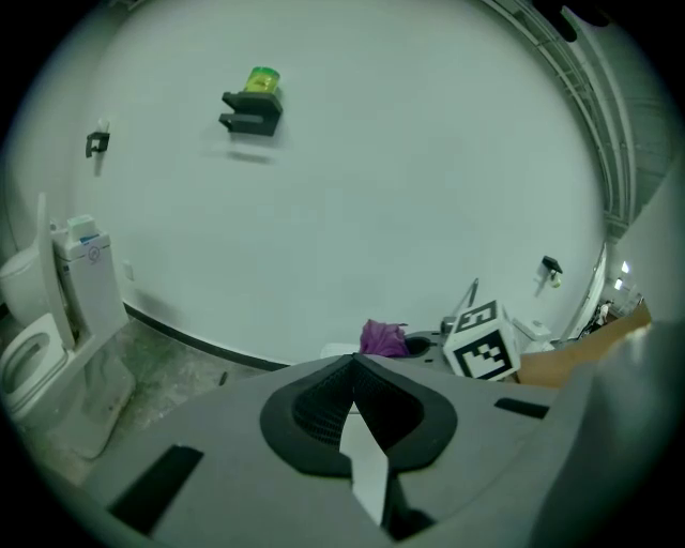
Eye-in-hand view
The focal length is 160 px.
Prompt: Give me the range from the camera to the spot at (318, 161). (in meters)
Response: 0.440

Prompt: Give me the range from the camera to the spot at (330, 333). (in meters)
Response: 0.700

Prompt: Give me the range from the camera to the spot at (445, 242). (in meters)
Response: 0.586

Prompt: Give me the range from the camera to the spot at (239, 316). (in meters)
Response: 0.623

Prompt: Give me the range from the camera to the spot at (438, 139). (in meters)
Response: 0.432

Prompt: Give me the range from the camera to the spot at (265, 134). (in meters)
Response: 0.380

